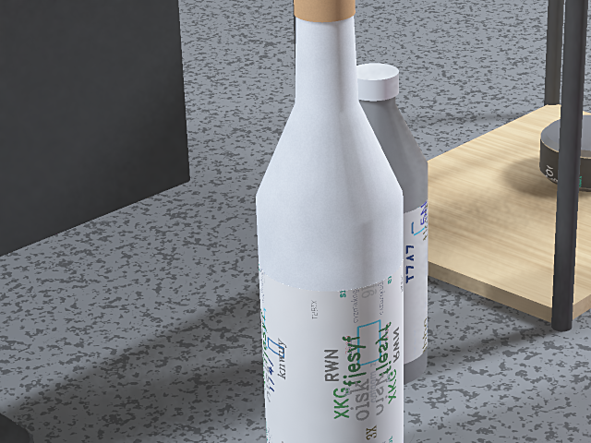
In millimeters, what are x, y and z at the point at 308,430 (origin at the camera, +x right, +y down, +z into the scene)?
(7, 111, 823)

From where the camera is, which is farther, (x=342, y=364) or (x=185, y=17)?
(x=185, y=17)

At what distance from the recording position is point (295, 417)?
824mm

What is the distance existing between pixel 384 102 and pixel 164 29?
0.165 m

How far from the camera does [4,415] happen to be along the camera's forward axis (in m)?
0.951

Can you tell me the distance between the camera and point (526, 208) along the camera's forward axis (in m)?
1.196

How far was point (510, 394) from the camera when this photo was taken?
0.973 meters

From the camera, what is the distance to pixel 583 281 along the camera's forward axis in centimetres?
108.4

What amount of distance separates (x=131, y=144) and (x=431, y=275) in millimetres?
250

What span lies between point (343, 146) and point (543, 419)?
26.9cm

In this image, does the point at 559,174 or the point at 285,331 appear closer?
the point at 285,331

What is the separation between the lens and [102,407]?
0.975 meters

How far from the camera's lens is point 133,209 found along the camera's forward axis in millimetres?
1245

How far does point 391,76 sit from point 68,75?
20.0 centimetres

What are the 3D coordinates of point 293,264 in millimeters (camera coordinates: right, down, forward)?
(-1, 22, 784)

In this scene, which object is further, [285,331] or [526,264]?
[526,264]

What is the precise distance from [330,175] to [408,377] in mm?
257

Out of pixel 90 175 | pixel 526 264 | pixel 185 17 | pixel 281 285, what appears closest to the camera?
pixel 281 285

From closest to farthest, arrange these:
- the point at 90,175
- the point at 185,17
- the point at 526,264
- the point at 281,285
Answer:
the point at 281,285 < the point at 90,175 < the point at 526,264 < the point at 185,17

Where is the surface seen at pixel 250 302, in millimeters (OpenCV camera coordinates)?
(-32, 57, 1095)

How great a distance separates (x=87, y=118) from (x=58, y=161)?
0.032 m

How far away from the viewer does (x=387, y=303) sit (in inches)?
31.57

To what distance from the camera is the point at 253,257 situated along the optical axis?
3.805 ft
